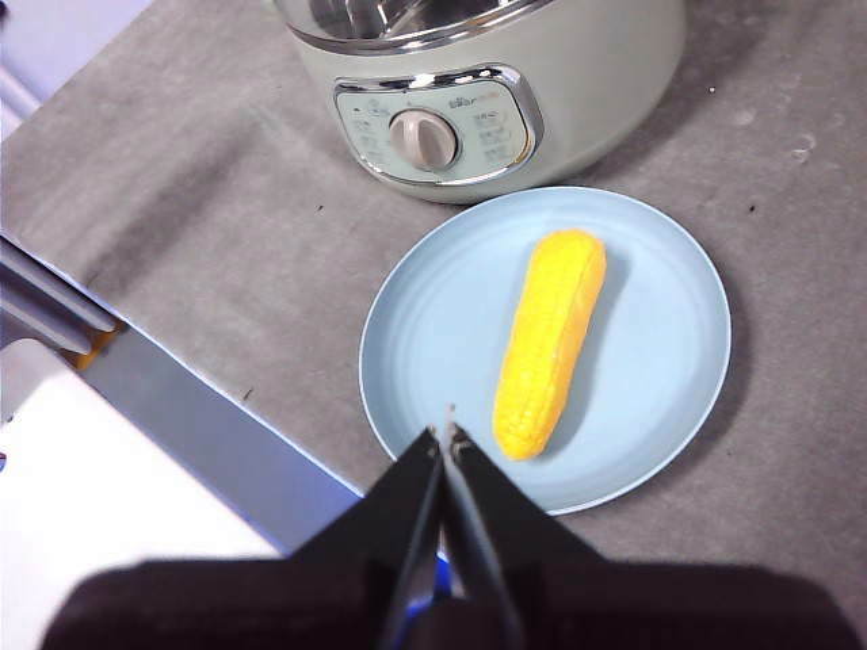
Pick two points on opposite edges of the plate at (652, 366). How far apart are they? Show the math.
Real size ≈ 20.0 cm
Edges: (384, 283), (715, 399)
Size in the image = √((715 − 384)² + (399 − 283)²) = 351 px
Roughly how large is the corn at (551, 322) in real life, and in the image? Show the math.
Real size ≈ 12.9 cm
Edges: (513, 458), (577, 231)
Size in the image = √((577 − 513)² + (458 − 231)²) = 236 px
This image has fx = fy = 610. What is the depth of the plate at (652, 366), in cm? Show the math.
Depth = focal length × real size / size in the image = 610 × 20.0 / 351 = 34.8 cm
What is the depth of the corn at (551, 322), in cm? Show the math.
Depth = focal length × real size / size in the image = 610 × 12.9 / 236 = 33.3 cm
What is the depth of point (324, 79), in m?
0.369
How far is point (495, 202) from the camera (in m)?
0.390
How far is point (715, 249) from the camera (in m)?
0.349
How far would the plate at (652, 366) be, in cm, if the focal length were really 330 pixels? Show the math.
Depth = focal length × real size / size in the image = 330 × 20.0 / 351 = 18.8 cm
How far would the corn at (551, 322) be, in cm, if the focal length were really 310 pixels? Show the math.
Depth = focal length × real size / size in the image = 310 × 12.9 / 236 = 16.9 cm
